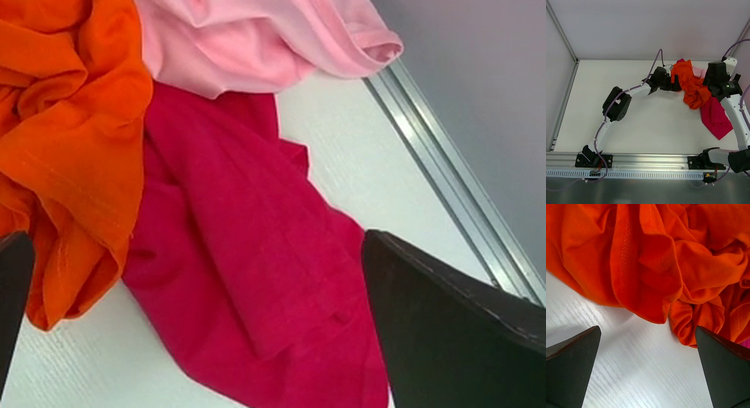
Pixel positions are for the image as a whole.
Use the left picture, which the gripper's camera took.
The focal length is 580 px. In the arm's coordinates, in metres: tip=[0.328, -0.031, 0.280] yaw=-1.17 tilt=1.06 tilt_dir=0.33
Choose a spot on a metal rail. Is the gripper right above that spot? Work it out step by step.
Metal rail: at (450, 185)
Where the gripper would land: (155, 267)
Error right in the image ≈ 0.241 m
Error up in the image ≈ 0.067 m
Image right, in the arm's axes = (cos(yaw), sin(yaw)) = (cos(-1.17), sin(-1.17)) = (0.390, -0.921)
Image up, in the arm's axes = (-sin(yaw), cos(yaw)) = (0.921, 0.390)
Move = error right × image right + error up × image up = 0.241 × (0.390, -0.921) + 0.067 × (0.921, 0.390) = (0.156, -0.196) m
New position = tip + move = (0.328, -0.031) + (0.156, -0.196) = (0.484, -0.227) m
Length of the move = √(0.156² + (-0.196)²) = 0.251 m
Lined up (within 0.02 m)? 0.251 ≥ 0.02, so no
